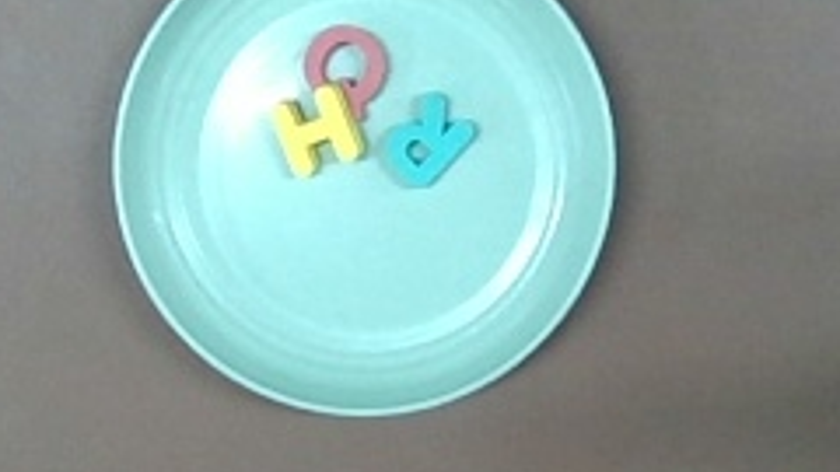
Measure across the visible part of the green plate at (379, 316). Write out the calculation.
Actual span ≈ 20.0 cm
Opposite edges: (113, 166), (614, 166)
Apparent span = 614 - 113 = 501 px
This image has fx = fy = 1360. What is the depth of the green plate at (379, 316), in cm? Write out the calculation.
Depth = focal length · actual span / apparent span = 1360 · 20.0 / 501 = 54.3 cm
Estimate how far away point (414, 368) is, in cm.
56.4
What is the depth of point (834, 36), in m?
0.545
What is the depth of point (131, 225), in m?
0.549
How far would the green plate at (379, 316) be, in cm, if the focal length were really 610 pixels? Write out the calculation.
Depth = focal length · actual span / apparent span = 610 · 20.0 / 501 = 24.4 cm
